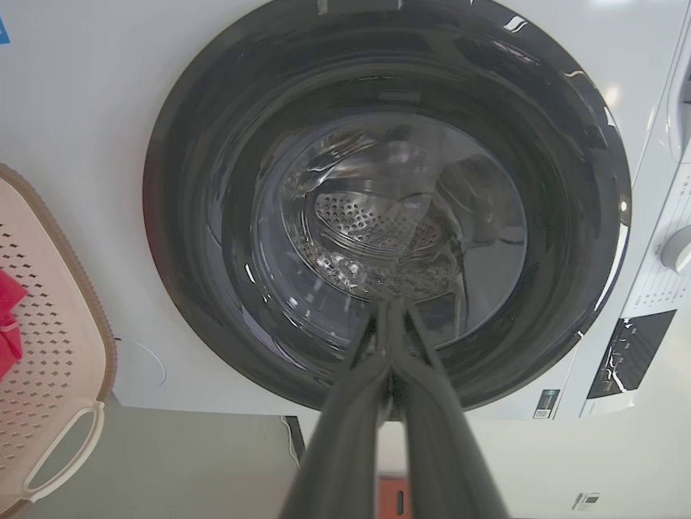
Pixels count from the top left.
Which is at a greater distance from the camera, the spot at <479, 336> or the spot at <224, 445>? the spot at <224, 445>
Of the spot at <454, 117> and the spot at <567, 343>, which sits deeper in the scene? the spot at <567, 343>
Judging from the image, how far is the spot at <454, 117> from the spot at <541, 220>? 12.9 cm
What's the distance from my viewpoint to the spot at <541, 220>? 34.9 cm
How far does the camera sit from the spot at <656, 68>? 26.8 cm
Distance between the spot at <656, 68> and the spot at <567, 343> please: 27.6 cm
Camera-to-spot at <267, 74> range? 30.8 cm
